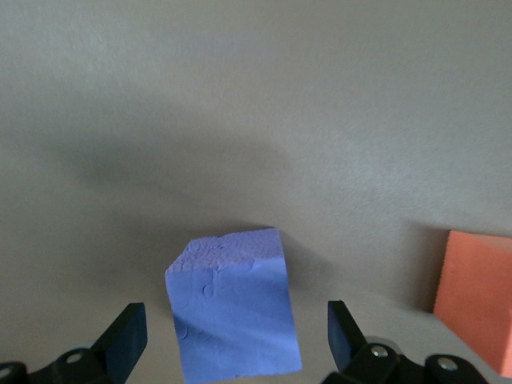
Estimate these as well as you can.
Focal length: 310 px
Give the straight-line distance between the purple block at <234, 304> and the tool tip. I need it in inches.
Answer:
0.8
